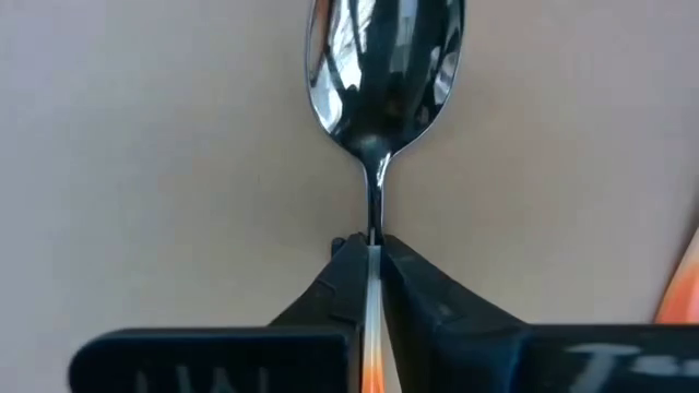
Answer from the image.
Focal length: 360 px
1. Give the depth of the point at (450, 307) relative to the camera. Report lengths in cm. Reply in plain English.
The depth of the point at (450, 307) is 6.5 centimetres.
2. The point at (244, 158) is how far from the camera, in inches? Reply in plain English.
The point at (244, 158) sits 4.1 inches from the camera.
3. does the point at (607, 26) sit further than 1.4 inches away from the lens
Yes.
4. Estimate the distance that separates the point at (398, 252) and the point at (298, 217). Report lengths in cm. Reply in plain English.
From the point at (398, 252) to the point at (298, 217) it is 3.5 centimetres.
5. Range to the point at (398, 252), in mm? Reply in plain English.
From the lens, the point at (398, 252) is about 92 millimetres away.
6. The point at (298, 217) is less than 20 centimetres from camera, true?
Yes.
